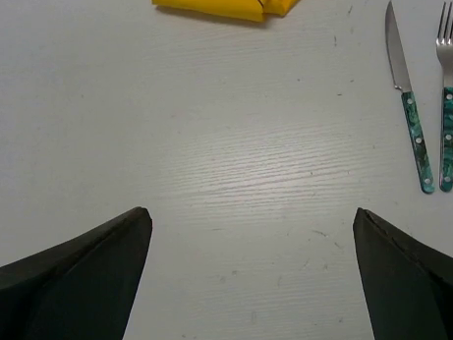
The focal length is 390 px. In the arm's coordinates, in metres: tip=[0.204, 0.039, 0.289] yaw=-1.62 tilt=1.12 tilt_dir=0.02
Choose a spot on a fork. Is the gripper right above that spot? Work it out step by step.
Fork: pixel (449, 96)
Going straight down, the gripper lands at: (300, 248)
Offset right in the picture: about 0.168 m
Offset up in the picture: about 0.164 m
Picture right, in the arm's axes = (cos(yaw), sin(yaw)) = (cos(-1.62), sin(-1.62)) = (-0.049, -0.999)
Picture up, in the arm's axes = (-sin(yaw), cos(yaw)) = (0.999, -0.049)
Move = offset right * picture right + offset up * picture up = 0.168 * (-0.049, -0.999) + 0.164 * (0.999, -0.049) = (0.156, -0.176) m
Goal = tip + move = (0.204, 0.039) + (0.156, -0.176) = (0.360, -0.137) m
Length of the move = sqrt(0.156^2 + (-0.176)^2) = 0.235 m
Lined up (within 0.02 m)? 0.235 >= 0.02, so no
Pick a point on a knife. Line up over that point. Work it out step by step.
Knife: pixel (407, 111)
Going straight down, the gripper lands at: (300, 248)
Offset right in the picture: about 0.123 m
Offset up in the picture: about 0.150 m
Picture right, in the arm's axes = (cos(yaw), sin(yaw)) = (cos(-1.62), sin(-1.62)) = (-0.049, -0.999)
Picture up, in the arm's axes = (-sin(yaw), cos(yaw)) = (0.999, -0.049)
Move = offset right * picture right + offset up * picture up = 0.123 * (-0.049, -0.999) + 0.150 * (0.999, -0.049) = (0.144, -0.130) m
Goal = tip + move = (0.204, 0.039) + (0.144, -0.130) = (0.348, -0.091) m
Length of the move = sqrt(0.144^2 + (-0.130)^2) = 0.194 m
Lined up before the move (within 0.02 m)? 0.194 >= 0.02, so no
